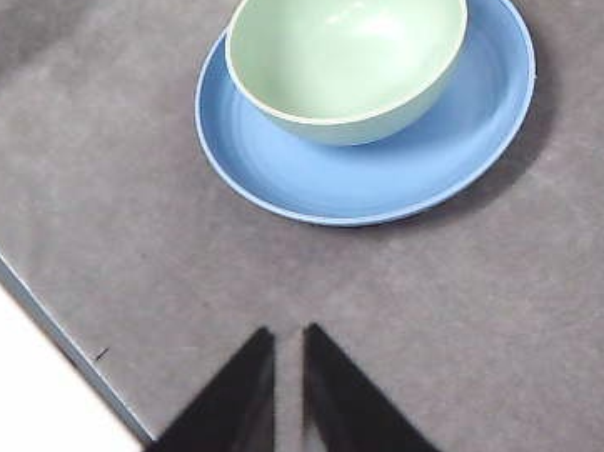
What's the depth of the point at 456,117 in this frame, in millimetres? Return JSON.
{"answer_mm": 423}
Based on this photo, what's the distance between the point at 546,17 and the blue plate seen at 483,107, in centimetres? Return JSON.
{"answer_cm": 8.3}
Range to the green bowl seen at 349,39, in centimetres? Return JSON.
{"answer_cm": 46.2}
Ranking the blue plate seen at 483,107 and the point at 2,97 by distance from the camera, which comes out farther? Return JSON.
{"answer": "point at 2,97"}
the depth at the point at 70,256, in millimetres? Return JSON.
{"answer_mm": 448}
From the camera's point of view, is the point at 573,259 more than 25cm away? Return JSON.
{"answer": true}
